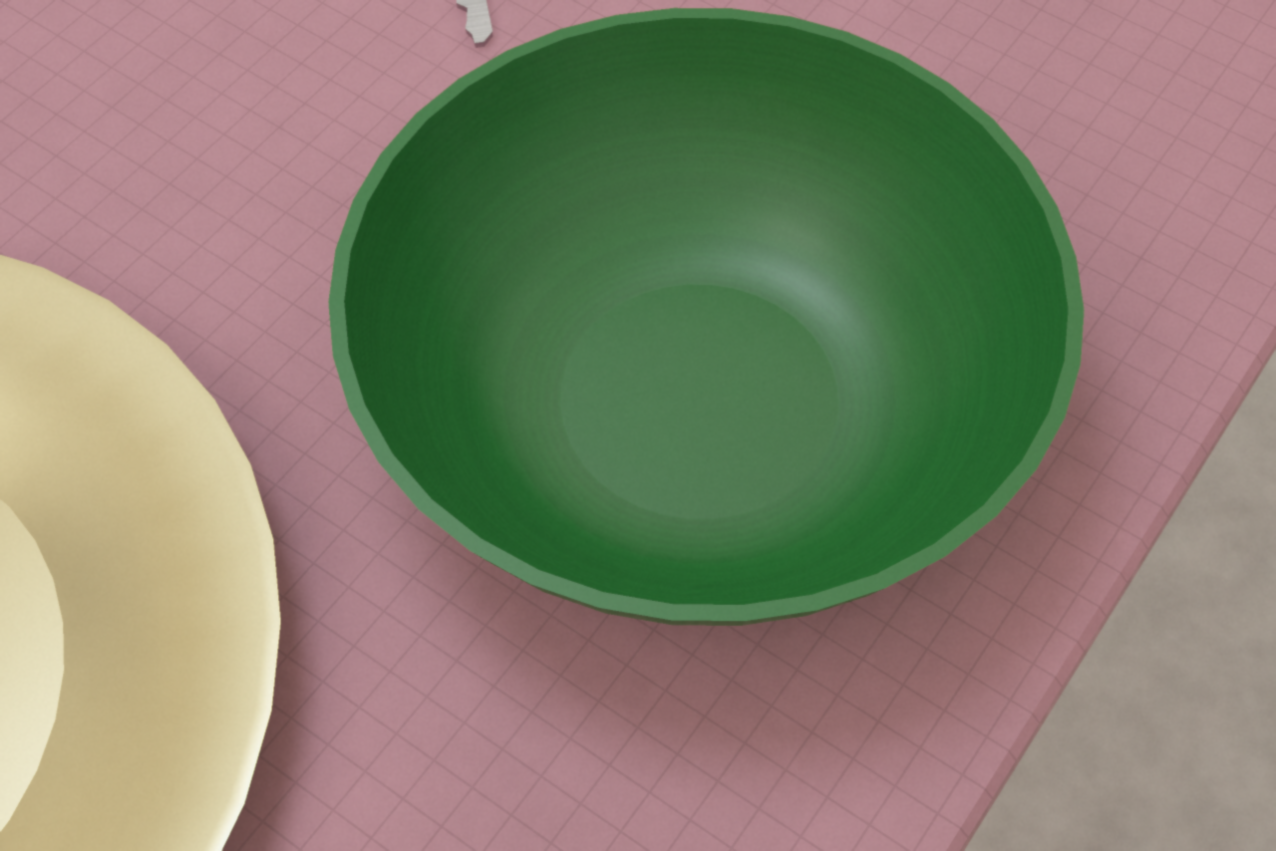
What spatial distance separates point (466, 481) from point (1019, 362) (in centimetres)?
11.1

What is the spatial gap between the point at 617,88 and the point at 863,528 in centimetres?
11.1

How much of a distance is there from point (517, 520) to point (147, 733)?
0.08m

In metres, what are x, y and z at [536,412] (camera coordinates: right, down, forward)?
(-0.021, -0.003, 0.361)

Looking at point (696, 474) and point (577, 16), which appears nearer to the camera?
point (696, 474)

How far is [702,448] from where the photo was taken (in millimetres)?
357

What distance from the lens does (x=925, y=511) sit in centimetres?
32.8

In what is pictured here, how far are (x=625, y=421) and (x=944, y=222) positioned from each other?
3.11 inches

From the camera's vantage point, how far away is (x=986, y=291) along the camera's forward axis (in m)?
0.35

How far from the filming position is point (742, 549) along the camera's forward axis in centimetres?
34.4

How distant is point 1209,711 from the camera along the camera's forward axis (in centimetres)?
129.0

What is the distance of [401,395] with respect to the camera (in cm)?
33.5

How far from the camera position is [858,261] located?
37.3 centimetres

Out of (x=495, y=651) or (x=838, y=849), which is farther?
(x=495, y=651)

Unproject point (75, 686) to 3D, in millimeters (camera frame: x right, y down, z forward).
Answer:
(-108, 50, 328)

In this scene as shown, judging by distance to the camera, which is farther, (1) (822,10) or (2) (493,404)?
(1) (822,10)

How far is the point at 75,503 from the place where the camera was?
34.6 cm
